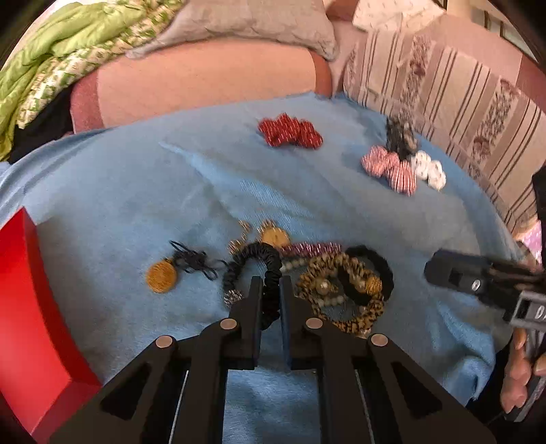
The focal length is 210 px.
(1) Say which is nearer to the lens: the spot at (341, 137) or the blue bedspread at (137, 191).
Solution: blue bedspread at (137, 191)
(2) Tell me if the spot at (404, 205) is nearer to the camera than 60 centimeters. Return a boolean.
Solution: True
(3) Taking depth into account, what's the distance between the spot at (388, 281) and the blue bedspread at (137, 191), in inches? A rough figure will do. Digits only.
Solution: 11
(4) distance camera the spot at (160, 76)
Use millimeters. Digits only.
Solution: 346
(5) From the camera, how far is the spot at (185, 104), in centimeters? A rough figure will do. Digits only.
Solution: 42
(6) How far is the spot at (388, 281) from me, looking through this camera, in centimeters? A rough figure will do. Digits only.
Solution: 15
